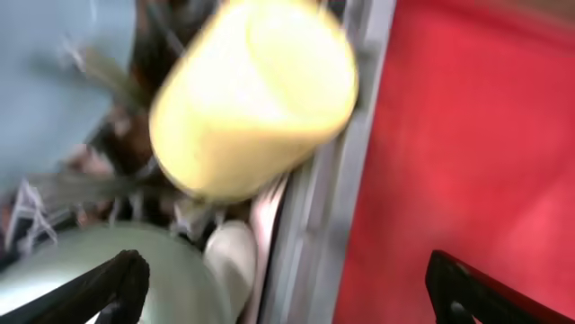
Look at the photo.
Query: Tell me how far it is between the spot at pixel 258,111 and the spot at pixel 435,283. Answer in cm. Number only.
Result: 8
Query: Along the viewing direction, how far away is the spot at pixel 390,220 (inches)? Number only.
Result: 9
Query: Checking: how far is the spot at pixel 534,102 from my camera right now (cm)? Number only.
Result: 25
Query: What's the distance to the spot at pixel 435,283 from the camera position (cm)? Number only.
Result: 9
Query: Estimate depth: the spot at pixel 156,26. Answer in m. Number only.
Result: 0.17
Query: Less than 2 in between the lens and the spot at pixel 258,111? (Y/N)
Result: N
